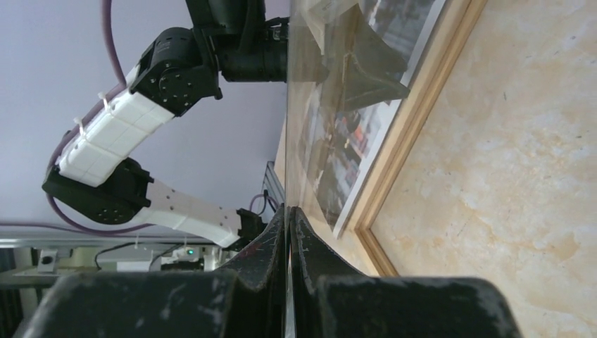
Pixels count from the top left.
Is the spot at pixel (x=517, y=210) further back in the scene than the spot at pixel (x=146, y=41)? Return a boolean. False
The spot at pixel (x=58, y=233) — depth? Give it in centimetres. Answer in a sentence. Seen from the camera, the spot at pixel (x=58, y=233) lies at a depth of 84.4 centimetres.
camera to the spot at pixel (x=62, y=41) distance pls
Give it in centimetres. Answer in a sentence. The camera depth at the spot at pixel (x=62, y=41) is 65.4 centimetres.
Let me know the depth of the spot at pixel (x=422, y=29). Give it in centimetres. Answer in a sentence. From the lens, the spot at pixel (x=422, y=29) is about 34.7 centimetres away.
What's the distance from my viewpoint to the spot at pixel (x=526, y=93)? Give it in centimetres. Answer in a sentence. From where the picture was taken, the spot at pixel (x=526, y=93) is about 24.0 centimetres away.
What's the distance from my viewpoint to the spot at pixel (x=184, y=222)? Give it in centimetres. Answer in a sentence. The photo places the spot at pixel (x=184, y=222) at a depth of 53.3 centimetres.
